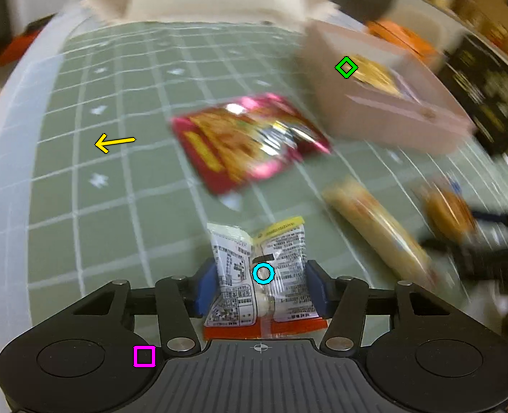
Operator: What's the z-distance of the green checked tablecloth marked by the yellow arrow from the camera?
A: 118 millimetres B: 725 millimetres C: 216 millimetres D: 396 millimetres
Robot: C: 216 millimetres
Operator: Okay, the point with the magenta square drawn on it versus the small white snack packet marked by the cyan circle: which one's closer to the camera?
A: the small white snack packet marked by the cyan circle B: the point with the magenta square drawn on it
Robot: B: the point with the magenta square drawn on it
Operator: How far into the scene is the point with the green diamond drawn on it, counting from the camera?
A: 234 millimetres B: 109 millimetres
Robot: A: 234 millimetres
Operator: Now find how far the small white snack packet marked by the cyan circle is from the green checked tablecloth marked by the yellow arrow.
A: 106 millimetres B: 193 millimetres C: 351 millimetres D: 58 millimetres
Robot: B: 193 millimetres
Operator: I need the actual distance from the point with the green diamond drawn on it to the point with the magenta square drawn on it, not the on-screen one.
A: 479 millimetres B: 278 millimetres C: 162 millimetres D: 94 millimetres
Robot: B: 278 millimetres
